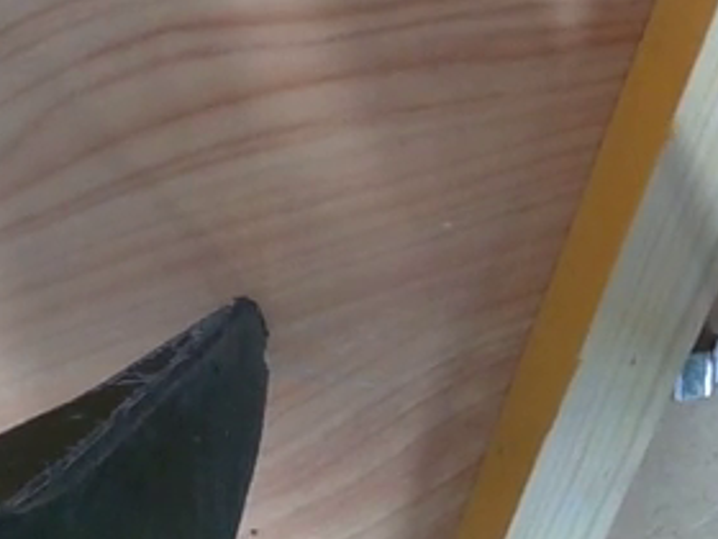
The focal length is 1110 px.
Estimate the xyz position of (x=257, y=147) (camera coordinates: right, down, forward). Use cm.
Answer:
(-1.2, -1.6, 14.3)

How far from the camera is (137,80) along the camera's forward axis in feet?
0.453

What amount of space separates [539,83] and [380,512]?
0.074 metres

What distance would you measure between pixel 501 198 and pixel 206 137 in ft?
0.128

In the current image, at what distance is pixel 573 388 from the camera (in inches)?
5.56

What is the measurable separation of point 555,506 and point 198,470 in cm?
5.3

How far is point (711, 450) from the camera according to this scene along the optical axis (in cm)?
16.4

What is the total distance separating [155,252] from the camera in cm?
15.0

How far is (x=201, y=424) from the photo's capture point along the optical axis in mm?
123

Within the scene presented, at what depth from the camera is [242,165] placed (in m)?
0.144

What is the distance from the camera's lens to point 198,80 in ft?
0.453

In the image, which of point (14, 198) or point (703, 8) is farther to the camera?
point (14, 198)

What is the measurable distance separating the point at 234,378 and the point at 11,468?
0.044 meters

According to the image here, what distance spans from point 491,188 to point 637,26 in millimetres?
29

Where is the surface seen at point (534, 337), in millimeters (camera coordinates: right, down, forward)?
(24, 9, 152)

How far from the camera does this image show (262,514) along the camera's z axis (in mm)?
175

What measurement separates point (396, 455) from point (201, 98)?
0.063 metres

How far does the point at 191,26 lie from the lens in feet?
0.442

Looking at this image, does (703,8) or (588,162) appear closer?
(703,8)

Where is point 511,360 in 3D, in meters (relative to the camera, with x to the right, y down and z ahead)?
(0.022, 0.013, 0.160)
